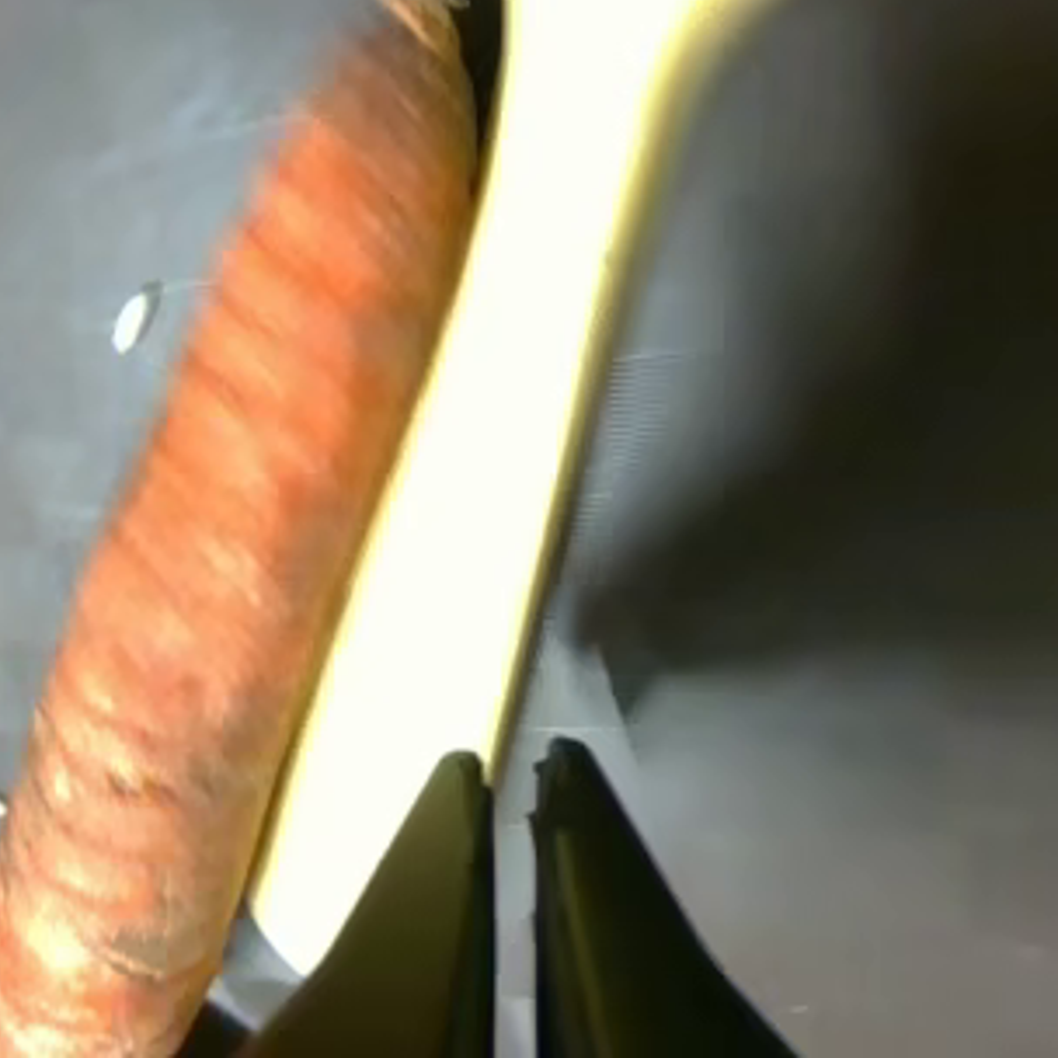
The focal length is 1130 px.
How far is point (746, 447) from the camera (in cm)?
9.4
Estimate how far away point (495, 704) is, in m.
0.107
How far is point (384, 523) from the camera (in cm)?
10.1
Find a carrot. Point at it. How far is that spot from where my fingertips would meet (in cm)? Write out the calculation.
Where the fingertips would meet: pixel (488, 840), depth ≈ 9.5 cm
Carrot: pixel (217, 569), depth ≈ 9.0 cm
Ahead = object depth − fingertip depth = 9.0 − 9.5 = -0.5 cm
Right of the fingertips ≈ -2.2 cm
Down from the fingertips ≈ -2.3 cm
Total distance = √(ahead² + right² + down²) = √((-0.5)² + (-2.2)² + (-2.3)²) = 3.2 cm
